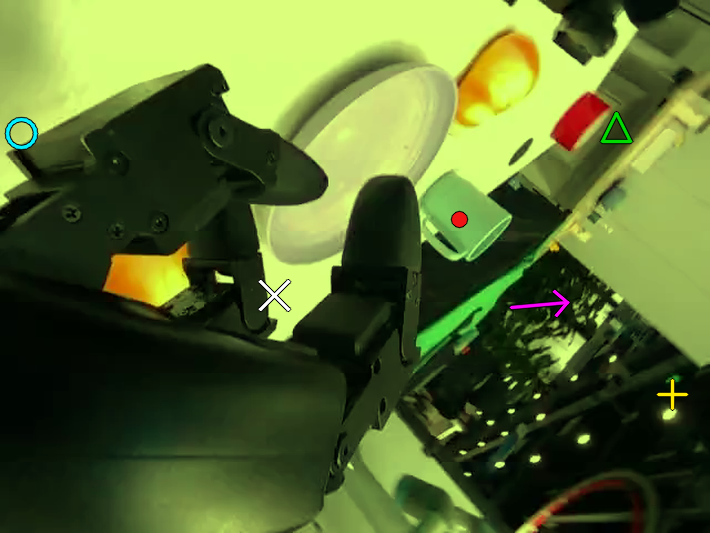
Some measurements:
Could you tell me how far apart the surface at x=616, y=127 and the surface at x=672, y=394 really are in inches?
Roughly 135.4 in.
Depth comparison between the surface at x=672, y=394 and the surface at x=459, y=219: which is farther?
The surface at x=672, y=394, I'd say.
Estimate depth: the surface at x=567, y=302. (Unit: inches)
The surface at x=567, y=302 sits about 162.0 in away.
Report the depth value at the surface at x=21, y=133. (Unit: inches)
6.6 in.
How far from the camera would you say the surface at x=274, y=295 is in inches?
The depth is 17.7 in.
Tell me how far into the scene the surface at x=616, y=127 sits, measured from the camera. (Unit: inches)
Its depth is about 86.0 in.
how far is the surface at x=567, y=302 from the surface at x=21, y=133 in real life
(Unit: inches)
Looks like 177.4 in.
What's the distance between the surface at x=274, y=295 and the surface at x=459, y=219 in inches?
Roughly 9.4 in.
